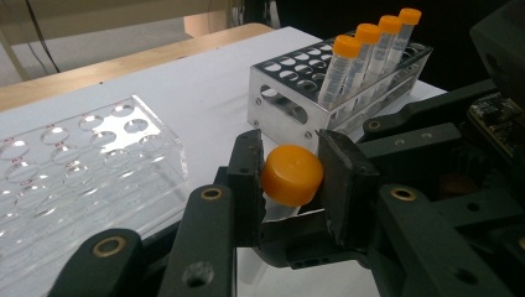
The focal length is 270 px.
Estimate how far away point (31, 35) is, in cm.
115.1
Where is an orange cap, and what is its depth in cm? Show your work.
Position in the image: (292, 170)
Opposite edges: (281, 203), (302, 148)
Span in the image = √((302 − 281)² + (203 − 148)²) = 59 px
Physical span ≈ 2.1 cm
Distance = focal length × physical span / span in the image = 270 × 2.1 / 59 = 9.6 cm
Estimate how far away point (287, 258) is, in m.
0.11
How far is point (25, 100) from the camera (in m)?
0.35
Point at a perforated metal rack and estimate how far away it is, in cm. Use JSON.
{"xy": [286, 114], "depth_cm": 27.4}
